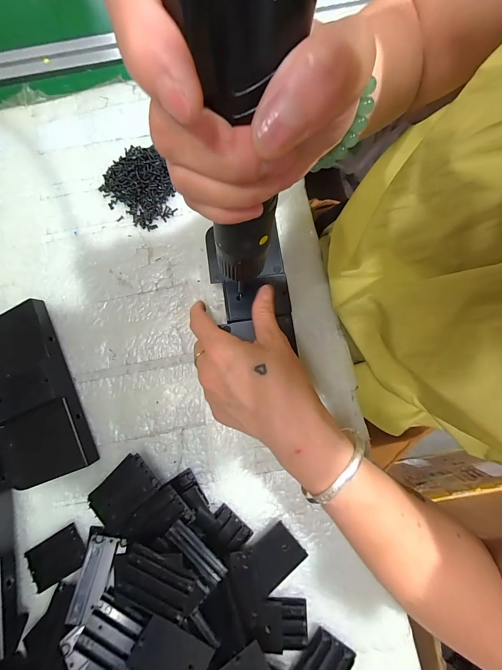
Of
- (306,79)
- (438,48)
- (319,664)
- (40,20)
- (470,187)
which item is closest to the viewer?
(306,79)

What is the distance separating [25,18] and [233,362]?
1.180 meters

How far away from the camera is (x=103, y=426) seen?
278 mm

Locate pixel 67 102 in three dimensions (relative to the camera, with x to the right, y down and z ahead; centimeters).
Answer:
(-21.5, -27.2, 30.7)

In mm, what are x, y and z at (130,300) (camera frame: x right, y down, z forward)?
(-124, -37, 288)

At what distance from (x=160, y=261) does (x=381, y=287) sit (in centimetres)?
21.3

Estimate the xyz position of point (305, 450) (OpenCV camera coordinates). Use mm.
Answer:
(33, 69, 183)

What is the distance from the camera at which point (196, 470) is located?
275 mm

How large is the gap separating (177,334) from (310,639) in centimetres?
28.2

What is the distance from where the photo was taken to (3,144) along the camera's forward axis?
301 mm

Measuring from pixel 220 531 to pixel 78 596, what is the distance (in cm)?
12.0

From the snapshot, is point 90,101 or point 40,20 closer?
point 90,101

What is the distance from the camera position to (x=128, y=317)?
0.286 meters

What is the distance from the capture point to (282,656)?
0.256 metres

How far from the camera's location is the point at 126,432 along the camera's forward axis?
27.8 cm

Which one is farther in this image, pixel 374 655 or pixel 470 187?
pixel 374 655

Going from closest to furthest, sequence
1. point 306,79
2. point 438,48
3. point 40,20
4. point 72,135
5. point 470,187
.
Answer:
point 306,79, point 470,187, point 438,48, point 72,135, point 40,20

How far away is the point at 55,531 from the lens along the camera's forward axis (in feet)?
0.870

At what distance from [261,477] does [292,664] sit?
13.9 centimetres

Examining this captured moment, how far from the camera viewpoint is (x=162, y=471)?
0.274 m

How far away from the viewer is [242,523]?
0.270 m

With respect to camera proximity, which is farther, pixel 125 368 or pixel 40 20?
pixel 40 20
